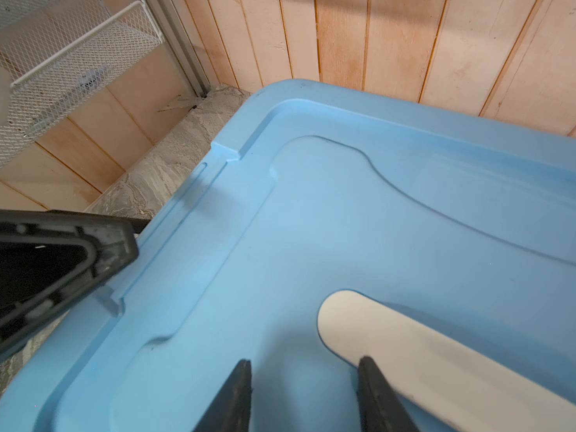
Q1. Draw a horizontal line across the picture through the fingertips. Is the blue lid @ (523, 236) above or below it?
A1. Above

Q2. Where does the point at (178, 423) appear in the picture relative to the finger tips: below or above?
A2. Below

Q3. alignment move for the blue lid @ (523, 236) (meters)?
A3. right: 0.091, up: 0.035

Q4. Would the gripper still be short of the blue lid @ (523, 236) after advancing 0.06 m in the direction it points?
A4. No

